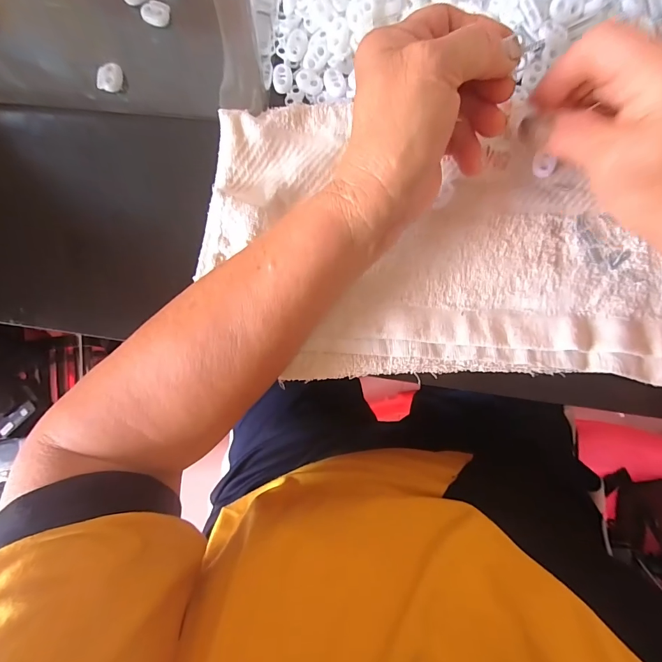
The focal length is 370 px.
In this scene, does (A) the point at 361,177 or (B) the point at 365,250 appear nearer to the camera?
(A) the point at 361,177

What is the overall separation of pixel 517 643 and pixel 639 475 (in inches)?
26.48

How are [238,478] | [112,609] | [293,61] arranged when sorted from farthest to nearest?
[238,478]
[293,61]
[112,609]

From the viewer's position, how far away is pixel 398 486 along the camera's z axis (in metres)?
0.270

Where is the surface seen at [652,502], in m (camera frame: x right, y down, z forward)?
(0.576, 0.307, 0.661)

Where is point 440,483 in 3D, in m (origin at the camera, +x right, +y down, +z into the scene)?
(0.082, 0.115, 0.278)

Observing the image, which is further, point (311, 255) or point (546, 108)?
point (546, 108)

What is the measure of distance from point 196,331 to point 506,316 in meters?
0.200

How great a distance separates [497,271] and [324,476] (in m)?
0.201

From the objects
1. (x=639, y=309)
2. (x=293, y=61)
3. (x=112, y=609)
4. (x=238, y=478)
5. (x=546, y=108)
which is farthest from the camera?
(x=238, y=478)

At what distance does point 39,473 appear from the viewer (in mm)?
193

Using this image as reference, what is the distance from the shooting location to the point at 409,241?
259mm

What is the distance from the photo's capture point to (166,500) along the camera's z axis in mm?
238

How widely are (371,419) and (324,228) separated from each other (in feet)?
1.169

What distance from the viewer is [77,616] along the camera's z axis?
0.152 metres

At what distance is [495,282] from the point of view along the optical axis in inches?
10.04

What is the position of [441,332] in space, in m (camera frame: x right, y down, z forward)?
(0.075, 0.001, 0.250)

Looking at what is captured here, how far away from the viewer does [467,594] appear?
0.611ft

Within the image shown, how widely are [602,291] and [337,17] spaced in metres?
0.273

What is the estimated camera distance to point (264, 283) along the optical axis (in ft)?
0.641

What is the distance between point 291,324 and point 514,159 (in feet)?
0.676

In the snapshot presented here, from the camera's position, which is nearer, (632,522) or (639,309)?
(639,309)

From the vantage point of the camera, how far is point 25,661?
0.137 meters
